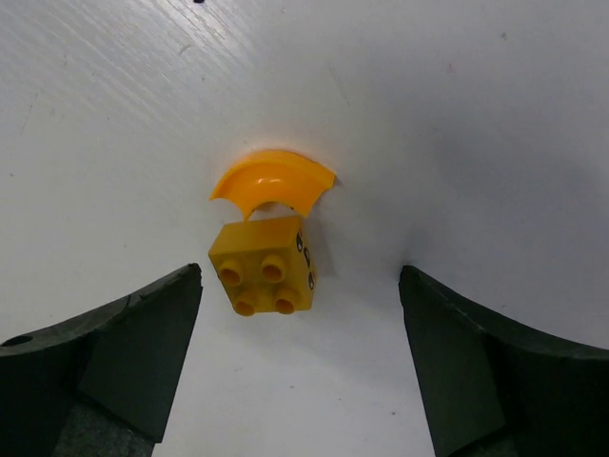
left or right: gripper position relative to the yellow brick near (261, 259) in the image?
right
Direction in the image for moving the yellow brick near (261, 259) to the orange curved lego near (267, 176)? Answer up or down.
up
